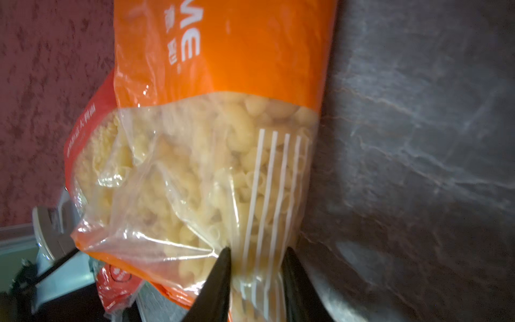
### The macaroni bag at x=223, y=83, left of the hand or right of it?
Confirmed: left.

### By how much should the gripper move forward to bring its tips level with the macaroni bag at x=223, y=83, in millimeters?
It's 23 mm.

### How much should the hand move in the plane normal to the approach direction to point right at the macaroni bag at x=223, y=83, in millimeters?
Go 12 mm left and 79 mm up.

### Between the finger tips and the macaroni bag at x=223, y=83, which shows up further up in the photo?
In the photo, the macaroni bag at x=223, y=83 appears further up.

